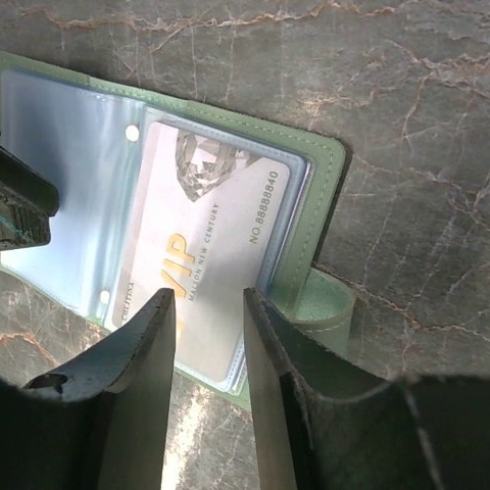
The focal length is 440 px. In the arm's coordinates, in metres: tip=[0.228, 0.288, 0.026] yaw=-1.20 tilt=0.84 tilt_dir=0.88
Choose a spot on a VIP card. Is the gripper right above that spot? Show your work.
VIP card: pixel (211, 229)
Going straight down, the gripper lands at: (223, 290)
Error right in the image ≈ -0.004 m
Error up in the image ≈ 0.022 m
Image right, in the arm's axes = (cos(yaw), sin(yaw)) = (cos(-1.20), sin(-1.20)) = (0.362, -0.932)
Image up, in the arm's axes = (-sin(yaw), cos(yaw)) = (0.932, 0.362)
Move = error right * image right + error up * image up = -0.004 * (0.362, -0.932) + 0.022 * (0.932, 0.362) = (0.019, 0.012) m
New position = tip + move = (0.228, 0.288) + (0.019, 0.012) = (0.247, 0.300) m
Length of the move = sqrt(0.019^2 + 0.012^2) = 0.022 m
Lined up (within 0.02 m)? 0.022 >= 0.02, so no
